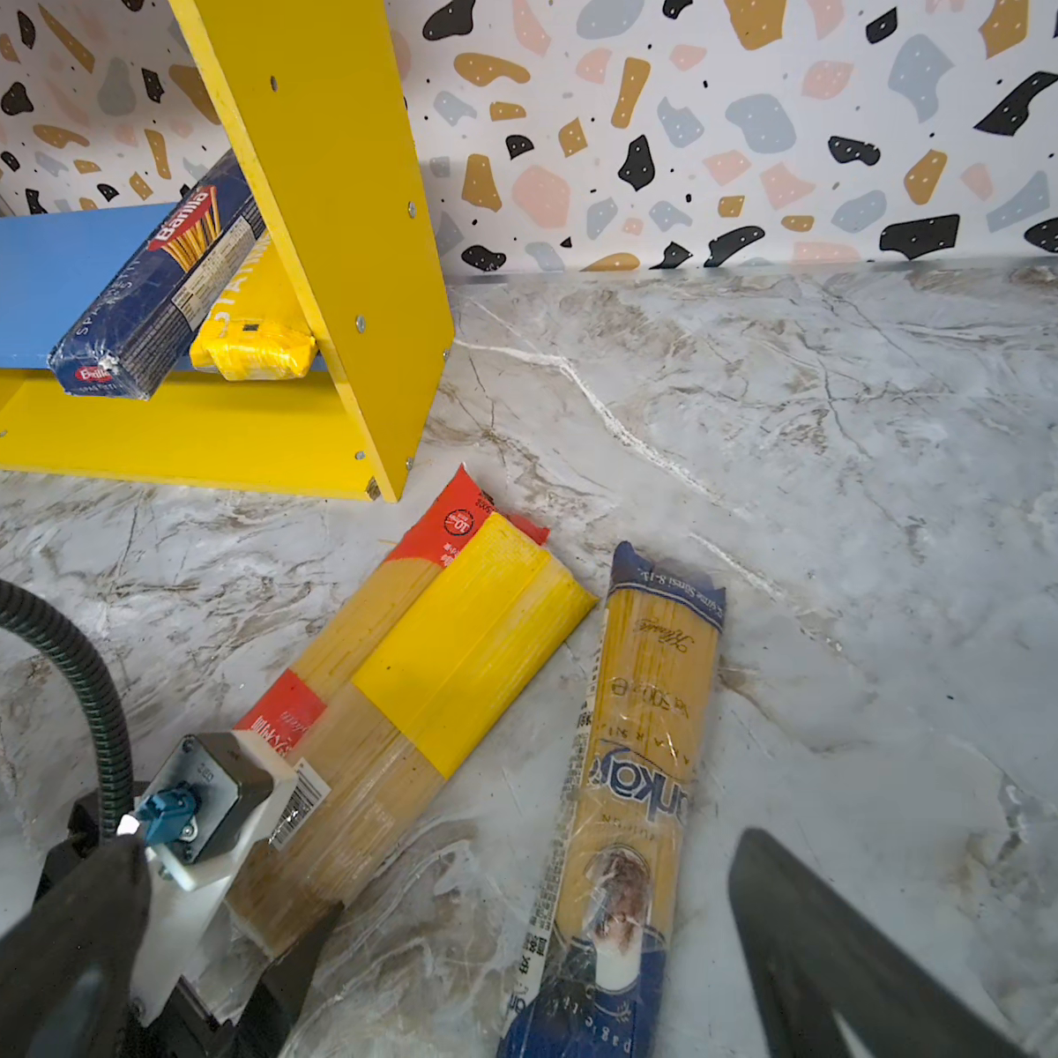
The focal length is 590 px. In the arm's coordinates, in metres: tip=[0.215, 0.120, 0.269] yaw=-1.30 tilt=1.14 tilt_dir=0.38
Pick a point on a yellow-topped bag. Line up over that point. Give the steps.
Yellow-topped bag: pixel (251, 339)
Going straight down, the gripper lands at: (552, 958)
Offset right in the image ≈ -0.130 m
Offset up in the image ≈ 0.274 m
Image right, in the arm's axes = (cos(yaw), sin(yaw)) = (cos(-1.30), sin(-1.30)) = (0.267, -0.964)
Image up, in the arm's axes = (-sin(yaw), cos(yaw)) = (0.964, 0.267)
Move = offset right × image right + offset up × image up = -0.130 × (0.267, -0.964) + 0.274 × (0.964, 0.267) = (0.229, 0.198) m
Goal = tip + move = (0.215, 0.120) + (0.229, 0.198) = (0.444, 0.318) m
Length of the move = √(0.229² + 0.198²) = 0.303 m
Lined up to begin with (within 0.02 m)? 0.303 ≥ 0.02, so no
